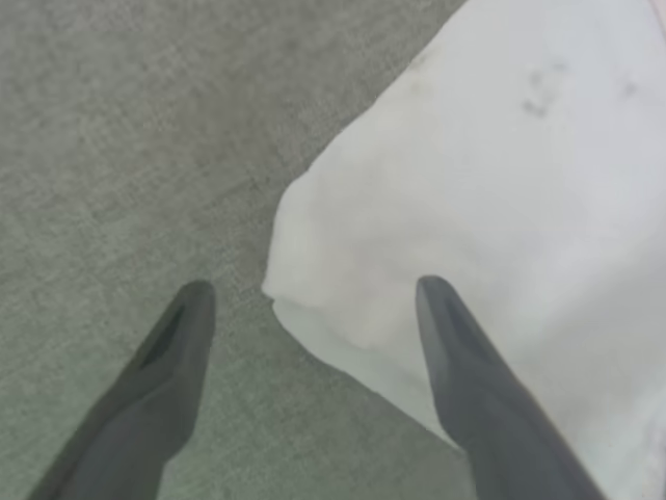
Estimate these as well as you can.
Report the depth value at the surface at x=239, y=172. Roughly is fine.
12 cm

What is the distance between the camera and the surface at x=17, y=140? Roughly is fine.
12 cm

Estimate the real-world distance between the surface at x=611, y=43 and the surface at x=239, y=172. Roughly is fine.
9 cm

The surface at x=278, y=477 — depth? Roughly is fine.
12 cm

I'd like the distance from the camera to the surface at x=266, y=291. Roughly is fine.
12 cm

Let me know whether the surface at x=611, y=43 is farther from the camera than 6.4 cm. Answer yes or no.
yes

